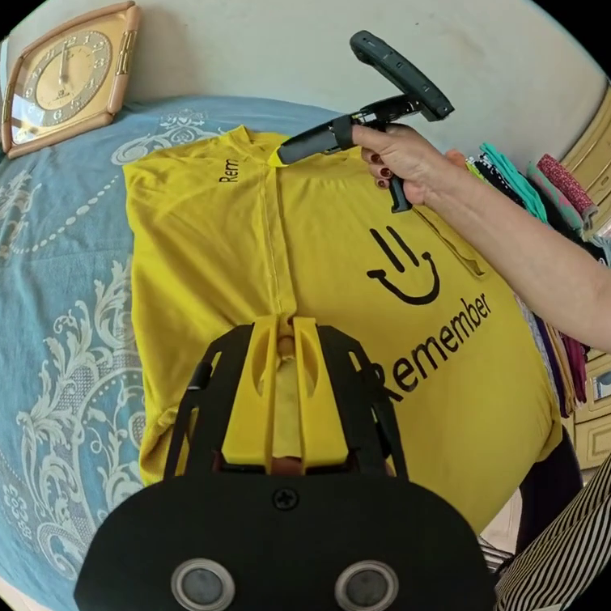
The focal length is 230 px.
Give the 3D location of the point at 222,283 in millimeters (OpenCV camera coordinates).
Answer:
(-96, -27, 254)

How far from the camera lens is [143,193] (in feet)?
0.91

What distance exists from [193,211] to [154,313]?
0.16m

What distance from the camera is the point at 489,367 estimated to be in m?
0.35

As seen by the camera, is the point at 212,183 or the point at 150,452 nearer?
the point at 150,452

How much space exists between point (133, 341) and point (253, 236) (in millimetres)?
204

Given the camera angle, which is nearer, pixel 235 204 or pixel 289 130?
pixel 235 204

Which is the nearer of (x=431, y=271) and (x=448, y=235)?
(x=431, y=271)

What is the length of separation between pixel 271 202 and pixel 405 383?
335 millimetres

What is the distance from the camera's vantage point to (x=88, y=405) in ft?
0.49

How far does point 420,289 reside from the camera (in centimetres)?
37.0

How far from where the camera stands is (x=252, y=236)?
0.998 ft

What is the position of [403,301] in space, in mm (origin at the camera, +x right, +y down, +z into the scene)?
(154, -8, 343)

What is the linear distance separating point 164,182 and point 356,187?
373 millimetres

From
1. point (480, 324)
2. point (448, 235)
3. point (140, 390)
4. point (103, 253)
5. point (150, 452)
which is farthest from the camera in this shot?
point (448, 235)

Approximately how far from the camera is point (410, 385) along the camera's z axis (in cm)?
27.5

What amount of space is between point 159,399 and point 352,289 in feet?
0.89

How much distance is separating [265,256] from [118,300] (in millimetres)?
195

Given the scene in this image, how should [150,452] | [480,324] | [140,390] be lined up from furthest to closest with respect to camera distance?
[480,324] → [140,390] → [150,452]

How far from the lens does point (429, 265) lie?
41.4 centimetres

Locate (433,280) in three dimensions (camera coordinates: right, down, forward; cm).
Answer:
(24.3, -5.1, 39.7)

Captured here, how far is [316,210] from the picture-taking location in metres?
0.38

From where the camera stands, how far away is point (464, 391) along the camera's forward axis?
0.30 metres
